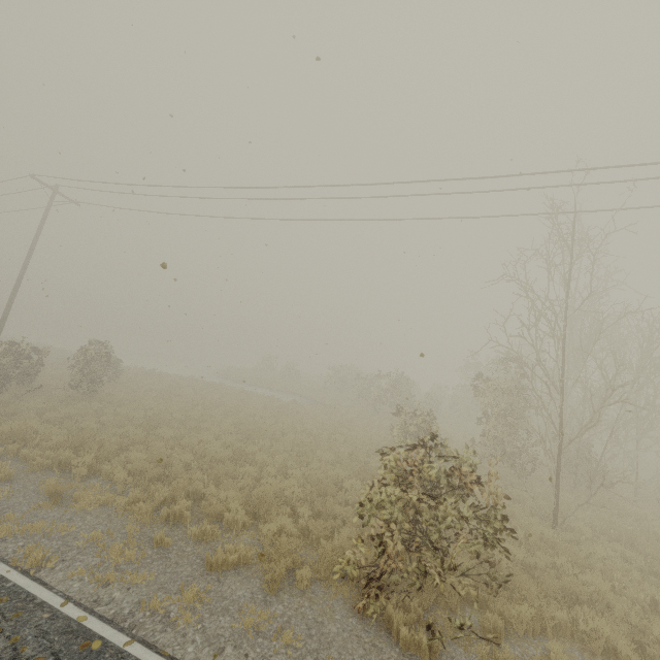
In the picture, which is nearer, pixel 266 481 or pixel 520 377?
pixel 266 481

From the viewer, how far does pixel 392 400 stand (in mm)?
23625

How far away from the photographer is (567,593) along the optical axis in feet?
23.5

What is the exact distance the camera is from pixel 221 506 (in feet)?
28.1

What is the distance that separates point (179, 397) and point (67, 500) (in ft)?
38.5

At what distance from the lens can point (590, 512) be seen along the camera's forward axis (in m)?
11.9

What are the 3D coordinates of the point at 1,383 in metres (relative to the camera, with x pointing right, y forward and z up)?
(-15.38, 15.45, -2.49)

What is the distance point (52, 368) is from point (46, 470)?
17.4 meters

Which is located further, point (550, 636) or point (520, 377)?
point (520, 377)

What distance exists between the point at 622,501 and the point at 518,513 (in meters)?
5.00

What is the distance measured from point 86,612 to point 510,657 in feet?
22.0

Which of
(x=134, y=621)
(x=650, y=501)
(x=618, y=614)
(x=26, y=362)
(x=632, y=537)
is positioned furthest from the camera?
(x=26, y=362)

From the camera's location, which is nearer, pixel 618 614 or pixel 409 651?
pixel 409 651

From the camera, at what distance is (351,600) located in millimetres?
6277

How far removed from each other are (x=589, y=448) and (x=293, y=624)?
15.5 m

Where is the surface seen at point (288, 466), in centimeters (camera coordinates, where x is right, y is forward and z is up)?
(-150, 1188, -492)

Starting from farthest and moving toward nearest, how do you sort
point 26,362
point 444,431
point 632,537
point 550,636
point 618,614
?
point 444,431, point 26,362, point 632,537, point 618,614, point 550,636

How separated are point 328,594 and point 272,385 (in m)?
27.1

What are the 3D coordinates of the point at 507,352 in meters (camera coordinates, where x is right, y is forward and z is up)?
(6.01, 11.16, -0.75)

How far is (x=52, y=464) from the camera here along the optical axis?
9742mm

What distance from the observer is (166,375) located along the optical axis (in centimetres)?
2748
